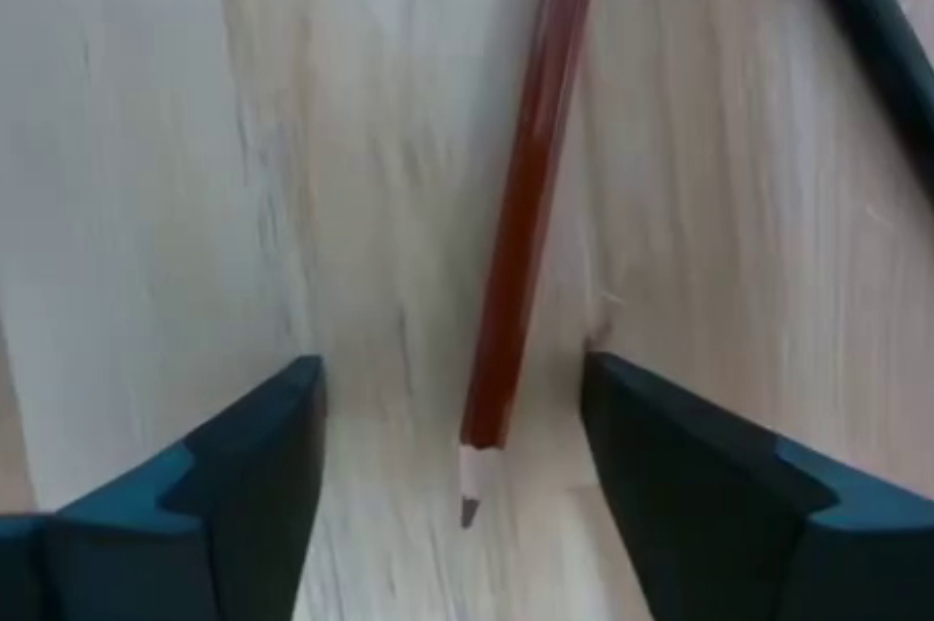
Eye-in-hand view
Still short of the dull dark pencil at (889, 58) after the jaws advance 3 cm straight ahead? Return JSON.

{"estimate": false}

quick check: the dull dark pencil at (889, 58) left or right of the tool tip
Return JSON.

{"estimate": "right"}

